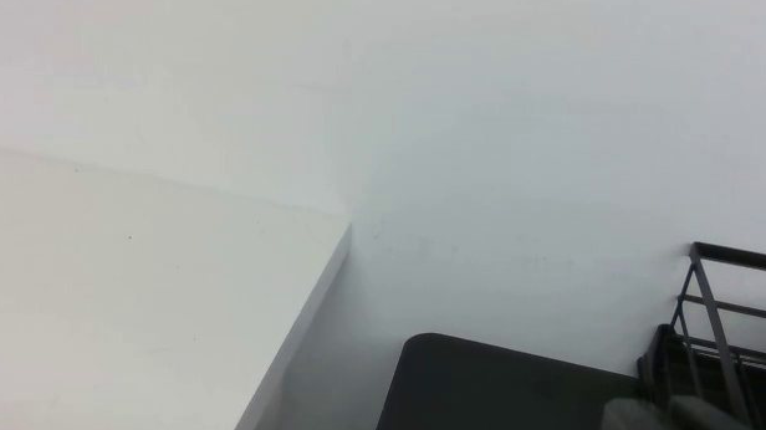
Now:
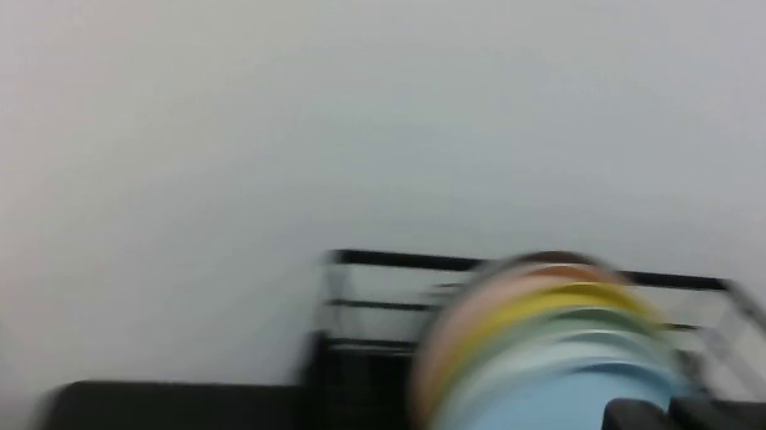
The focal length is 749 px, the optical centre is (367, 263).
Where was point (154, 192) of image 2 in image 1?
[514, 167]
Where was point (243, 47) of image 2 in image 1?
[629, 27]
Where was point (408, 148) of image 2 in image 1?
out of view
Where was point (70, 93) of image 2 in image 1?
[454, 70]
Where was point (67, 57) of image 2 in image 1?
[458, 36]
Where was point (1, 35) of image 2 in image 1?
[404, 14]
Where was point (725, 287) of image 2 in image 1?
out of view
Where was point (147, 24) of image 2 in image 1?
[537, 4]
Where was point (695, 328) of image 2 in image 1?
out of view
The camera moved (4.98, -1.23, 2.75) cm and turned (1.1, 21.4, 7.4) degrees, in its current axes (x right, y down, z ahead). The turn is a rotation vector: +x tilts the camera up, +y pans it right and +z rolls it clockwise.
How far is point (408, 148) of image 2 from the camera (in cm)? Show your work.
In image 1: out of view, so can't triangulate
Depth ≈ 67.5 cm
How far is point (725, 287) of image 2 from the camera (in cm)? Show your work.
In image 1: out of view, so can't triangulate
Depth ≈ 76.9 cm
